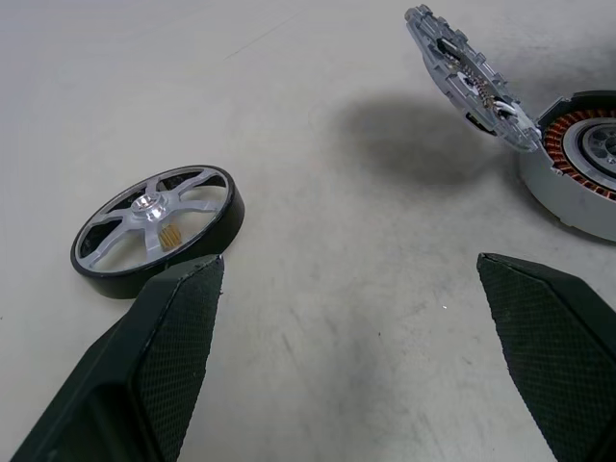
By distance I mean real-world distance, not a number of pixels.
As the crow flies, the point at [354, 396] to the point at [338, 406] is 8 millimetres.
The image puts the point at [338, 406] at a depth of 156 millimetres.
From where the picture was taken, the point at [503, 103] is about 188 millimetres away.
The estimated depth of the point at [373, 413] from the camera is 154 millimetres.
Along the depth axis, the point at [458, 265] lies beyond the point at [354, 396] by 33 millimetres.
